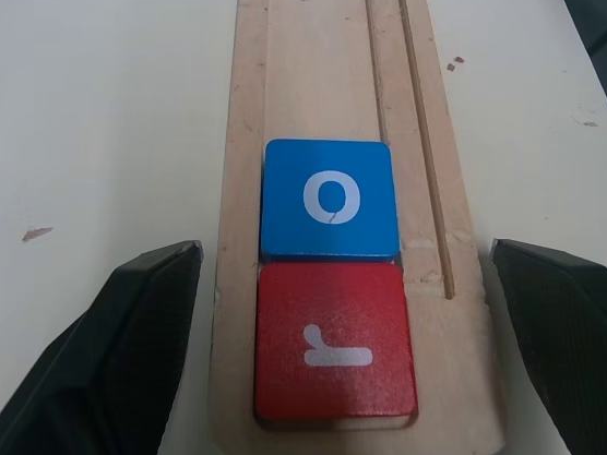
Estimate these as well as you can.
Out of pixel column 358, row 148 and pixel column 538, row 284, the one further from the camera is pixel column 358, row 148.
Given pixel column 240, row 114 and pixel column 352, row 388, the farther one from the lens is pixel column 240, row 114.
The estimated distance from pixel column 358, row 148 to pixel column 481, row 123 is 4 cm.
Pixel column 481, row 123 is at a depth of 13 cm.
